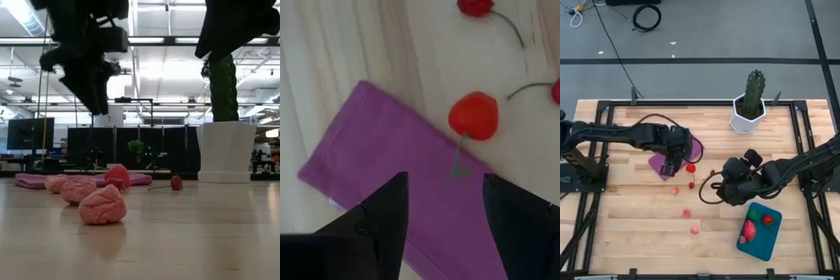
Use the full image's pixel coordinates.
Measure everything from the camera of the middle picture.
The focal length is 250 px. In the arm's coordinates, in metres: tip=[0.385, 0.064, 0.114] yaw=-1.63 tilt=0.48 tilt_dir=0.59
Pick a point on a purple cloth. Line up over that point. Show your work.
Purple cloth: pixel (381, 146)
Where the gripper would land: (475, 167)
Error right in the picture ≈ -0.086 m
Error up in the picture ≈ 0.019 m
Picture right, in the arm's axes = (cos(yaw), sin(yaw)) = (cos(-1.63), sin(-1.63)) = (-0.059, -0.998)
Picture up, in the arm's axes = (-sin(yaw), cos(yaw)) = (0.998, -0.059)
Move = error right · picture right + error up · picture up = -0.086 · (-0.059, -0.998) + 0.019 · (0.998, -0.059) = (0.024, 0.085) m
Target = tip + move = (0.385, 0.064) + (0.024, 0.085) = (0.409, 0.149) m
Length of the move = √(0.024² + 0.085²) = 0.088 m
Lined up to begin with (within 0.02 m)? 0.088 ≥ 0.02, so no
